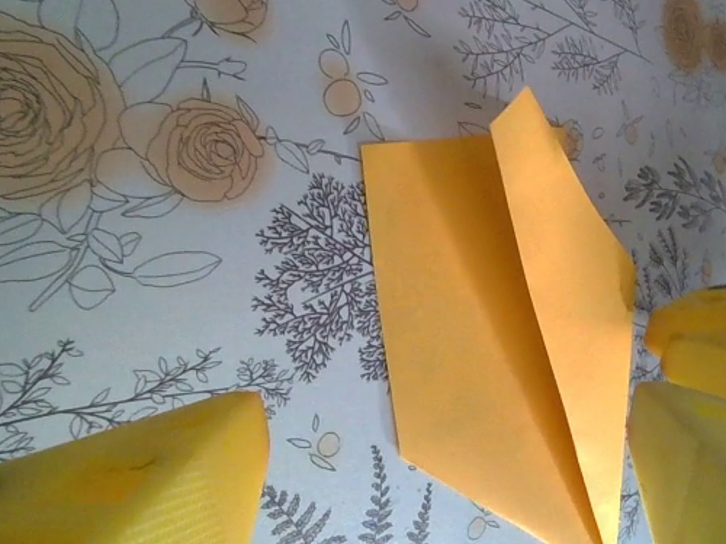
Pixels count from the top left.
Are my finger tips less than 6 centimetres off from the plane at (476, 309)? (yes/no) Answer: no
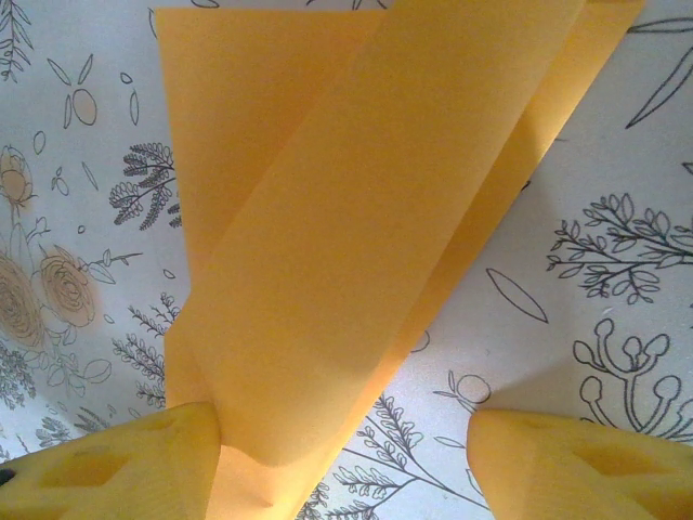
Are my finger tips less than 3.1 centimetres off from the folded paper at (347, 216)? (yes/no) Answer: no
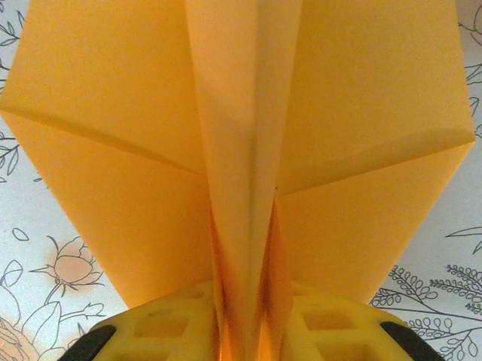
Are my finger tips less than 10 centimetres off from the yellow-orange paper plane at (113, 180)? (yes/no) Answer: yes
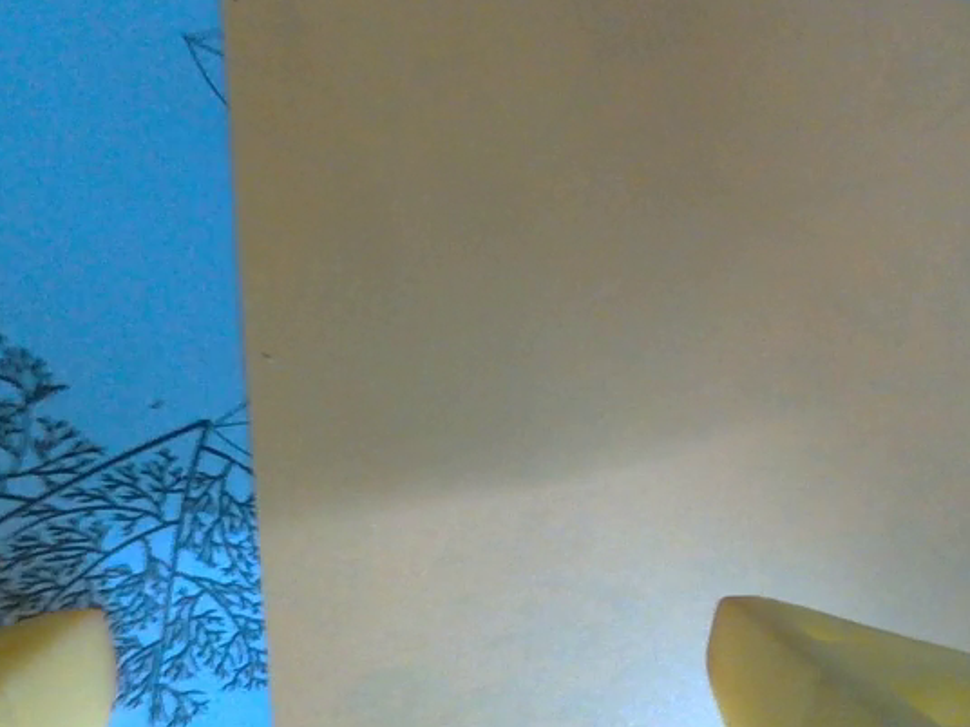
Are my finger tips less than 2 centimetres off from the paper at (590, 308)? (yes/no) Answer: no
